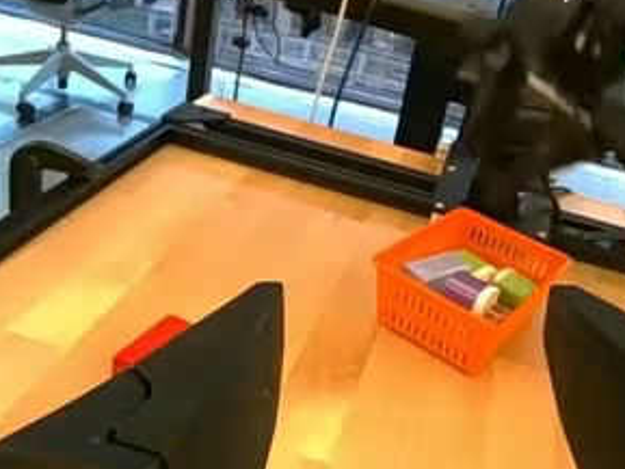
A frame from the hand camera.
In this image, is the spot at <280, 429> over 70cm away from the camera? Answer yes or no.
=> no
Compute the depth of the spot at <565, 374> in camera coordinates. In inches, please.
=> Its depth is about 3.7in.
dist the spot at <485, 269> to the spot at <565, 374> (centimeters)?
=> About 48.5cm apart.
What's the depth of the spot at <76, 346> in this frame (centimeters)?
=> The spot at <76, 346> sits about 47.9cm away.
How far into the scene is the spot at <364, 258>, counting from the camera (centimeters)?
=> The camera is 64.9cm from the spot at <364, 258>.
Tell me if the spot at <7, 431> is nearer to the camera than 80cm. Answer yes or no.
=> yes
